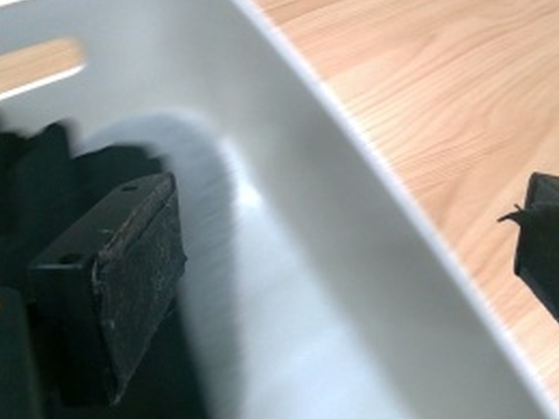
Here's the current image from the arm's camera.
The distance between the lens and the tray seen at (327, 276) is 236 mm.
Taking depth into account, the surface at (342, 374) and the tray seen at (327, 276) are 48 mm apart.
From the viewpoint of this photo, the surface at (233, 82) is 233 mm away.
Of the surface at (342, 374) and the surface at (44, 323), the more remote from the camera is the surface at (342, 374).
